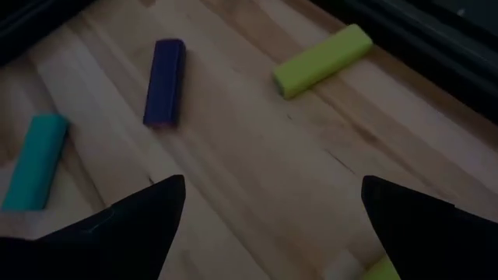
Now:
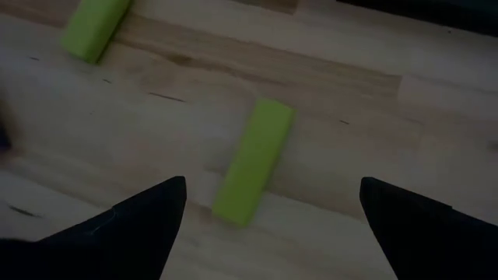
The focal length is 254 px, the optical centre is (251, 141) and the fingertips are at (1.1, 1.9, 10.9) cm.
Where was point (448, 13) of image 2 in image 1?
out of view
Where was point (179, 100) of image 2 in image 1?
[348, 168]
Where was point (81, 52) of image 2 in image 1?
[287, 86]
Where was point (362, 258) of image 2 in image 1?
out of view
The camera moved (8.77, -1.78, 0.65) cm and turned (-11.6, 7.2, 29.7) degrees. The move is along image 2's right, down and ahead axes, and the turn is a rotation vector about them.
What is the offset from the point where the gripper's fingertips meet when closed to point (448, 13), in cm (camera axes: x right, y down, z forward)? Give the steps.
Match in image 1: out of view, so can't triangulate
Depth by eye: about 15.0 cm
Right of the camera: about 11.8 cm
Down from the camera: about -7.6 cm
From the fingertips = (right, down, depth) - fingertips = (11.8, -7.6, 15.0) - (1.1, 1.9, 10.9) = (10.7, -9.5, 4.1) cm
Is that point where the fingertips would close? no
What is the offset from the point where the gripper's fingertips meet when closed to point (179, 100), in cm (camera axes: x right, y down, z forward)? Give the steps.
Match in image 1: (348, 168)
Lens distortion: small
Without the rotation = (348, 168) rotated by (11.6, -7.2, -29.7) degrees = (303, 76)
Disparity in x = 303 - 179 = 124 px
Pixels from centre = 303 - 251 = 52 px
Depth = (focal length * move right - pixels from centre * move ahead) / disparity = (254 * 8.77 - 52 * 0.65) / 124 = (2227.58 - 33.8) / 124 = 2193.78 / 124 = 17.7 cm
Right of the camera = (x - centre x) * depth / focal length = (179 - 251) * 17.7 / 254 = -5.0 cm
Down from the camera = (y - centre y) * depth / focal length = (100 - 141) * 17.7 / 254 = -2.9 cm
From the fingertips = (right, down, depth) - fingertips = (-5.0, -2.9, 17.7) - (1.1, 1.9, 10.9) = (-6.1, -4.8, 6.8) cm
Is that point where the fingertips would close? no
